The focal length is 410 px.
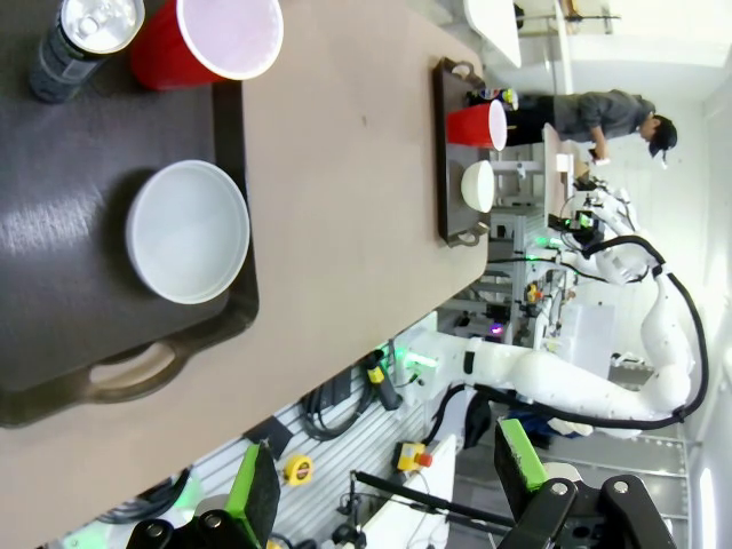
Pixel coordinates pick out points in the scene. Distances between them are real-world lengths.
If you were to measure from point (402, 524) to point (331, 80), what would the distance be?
1.490 m

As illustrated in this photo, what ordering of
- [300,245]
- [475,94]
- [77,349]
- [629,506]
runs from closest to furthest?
1. [629,506]
2. [77,349]
3. [300,245]
4. [475,94]

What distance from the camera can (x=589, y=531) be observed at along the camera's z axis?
85mm

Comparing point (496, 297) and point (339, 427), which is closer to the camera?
point (339, 427)

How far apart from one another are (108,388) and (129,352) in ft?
0.129

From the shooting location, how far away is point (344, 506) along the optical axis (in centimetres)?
114.3

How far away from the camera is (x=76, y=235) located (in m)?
0.273

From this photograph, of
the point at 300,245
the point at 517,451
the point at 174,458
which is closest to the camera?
the point at 517,451

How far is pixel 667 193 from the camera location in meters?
3.669

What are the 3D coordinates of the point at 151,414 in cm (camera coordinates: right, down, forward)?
(-20.9, 13.3, 37.2)

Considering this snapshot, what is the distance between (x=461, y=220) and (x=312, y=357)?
57.3cm

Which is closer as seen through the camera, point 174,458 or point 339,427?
point 174,458

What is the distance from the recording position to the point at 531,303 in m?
3.985

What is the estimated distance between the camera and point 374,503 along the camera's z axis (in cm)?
128.0

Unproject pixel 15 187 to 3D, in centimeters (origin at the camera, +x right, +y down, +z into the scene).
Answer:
(-24.8, -7.0, 22.1)

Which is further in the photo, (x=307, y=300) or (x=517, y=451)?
(x=307, y=300)

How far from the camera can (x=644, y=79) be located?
3383 mm

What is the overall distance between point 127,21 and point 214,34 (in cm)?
10.5

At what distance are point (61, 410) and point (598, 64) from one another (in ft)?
16.548

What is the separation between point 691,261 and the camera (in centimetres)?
366.8

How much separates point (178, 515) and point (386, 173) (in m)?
0.694

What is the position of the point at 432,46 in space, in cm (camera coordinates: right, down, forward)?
(17.9, -56.2, 86.4)

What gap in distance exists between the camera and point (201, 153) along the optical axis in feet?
1.198
